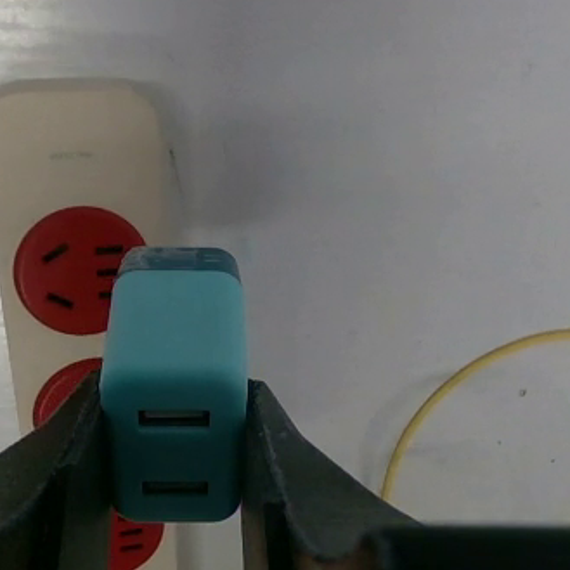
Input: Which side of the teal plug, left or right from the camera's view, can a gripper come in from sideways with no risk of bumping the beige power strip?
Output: right
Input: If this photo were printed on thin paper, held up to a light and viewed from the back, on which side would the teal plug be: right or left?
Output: right
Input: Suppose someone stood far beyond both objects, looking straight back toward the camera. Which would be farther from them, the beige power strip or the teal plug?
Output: the teal plug
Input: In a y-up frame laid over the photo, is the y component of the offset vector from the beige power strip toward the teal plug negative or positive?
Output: negative
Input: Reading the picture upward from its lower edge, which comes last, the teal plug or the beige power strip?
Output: the beige power strip
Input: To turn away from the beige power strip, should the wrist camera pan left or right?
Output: right
